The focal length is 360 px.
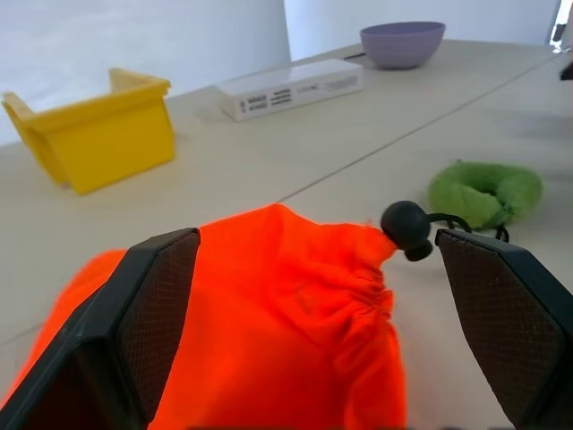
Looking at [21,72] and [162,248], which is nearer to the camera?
[162,248]

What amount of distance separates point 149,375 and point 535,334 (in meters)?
0.07

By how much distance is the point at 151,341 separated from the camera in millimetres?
70

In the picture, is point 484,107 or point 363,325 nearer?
point 363,325

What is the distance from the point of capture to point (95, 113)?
30.5 centimetres

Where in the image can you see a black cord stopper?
(405, 226)

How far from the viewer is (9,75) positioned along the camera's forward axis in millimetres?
622

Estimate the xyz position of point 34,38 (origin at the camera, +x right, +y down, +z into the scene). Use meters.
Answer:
(-0.449, -0.317, 0.621)

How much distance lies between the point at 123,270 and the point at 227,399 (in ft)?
0.23

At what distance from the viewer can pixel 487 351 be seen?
0.258 ft

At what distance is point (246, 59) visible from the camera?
87.7 cm

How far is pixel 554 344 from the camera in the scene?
5.9 cm

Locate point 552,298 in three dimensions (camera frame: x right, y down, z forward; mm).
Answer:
(49, 15, 63)

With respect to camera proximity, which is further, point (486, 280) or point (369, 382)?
point (369, 382)

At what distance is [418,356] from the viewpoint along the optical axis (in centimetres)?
13.8

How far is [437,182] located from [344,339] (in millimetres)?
145

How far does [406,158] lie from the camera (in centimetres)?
31.1

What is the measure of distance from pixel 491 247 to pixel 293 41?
949 millimetres
